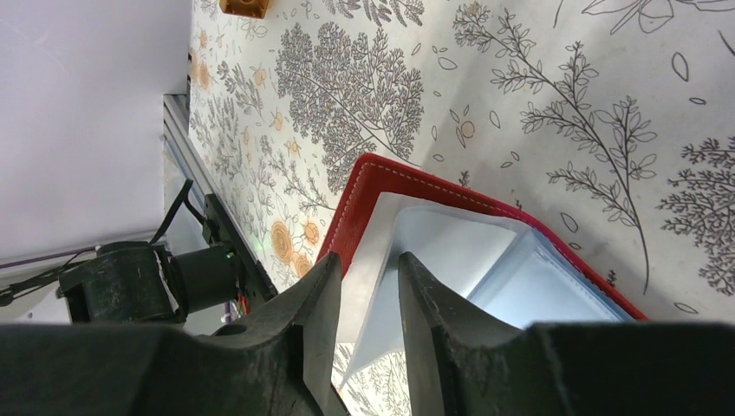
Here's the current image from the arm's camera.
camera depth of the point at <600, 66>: 12.5 centimetres.
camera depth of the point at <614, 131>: 12.5 centimetres.
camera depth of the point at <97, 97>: 50.4 centimetres.
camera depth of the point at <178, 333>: 3.5 centimetres.
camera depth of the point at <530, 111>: 14.6 centimetres.
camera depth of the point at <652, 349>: 3.2 centimetres.
